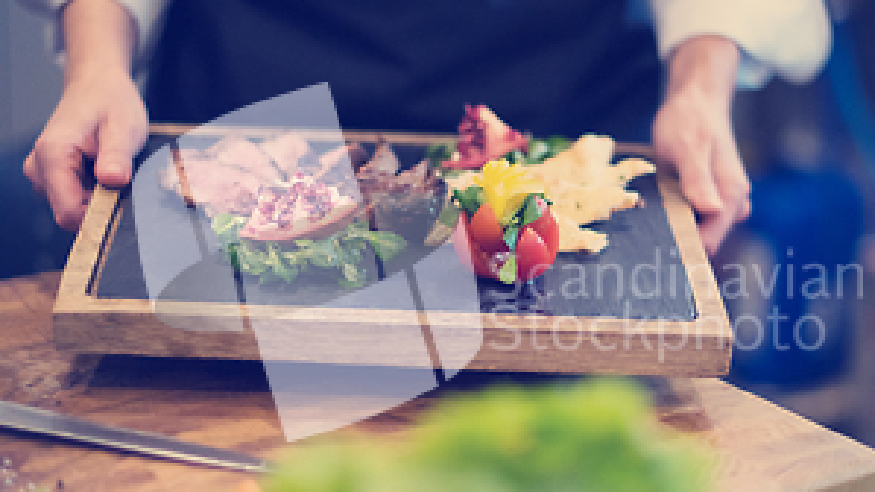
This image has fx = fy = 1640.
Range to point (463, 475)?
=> 21.6 inches.
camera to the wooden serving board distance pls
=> 33.9 inches.
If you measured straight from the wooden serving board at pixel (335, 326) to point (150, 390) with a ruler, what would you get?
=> 4.4 inches.
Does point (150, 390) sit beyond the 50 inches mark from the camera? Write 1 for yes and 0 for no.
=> 0
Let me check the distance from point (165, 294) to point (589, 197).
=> 10.7 inches.
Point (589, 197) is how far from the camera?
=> 39.5 inches.
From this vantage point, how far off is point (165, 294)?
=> 34.7 inches.
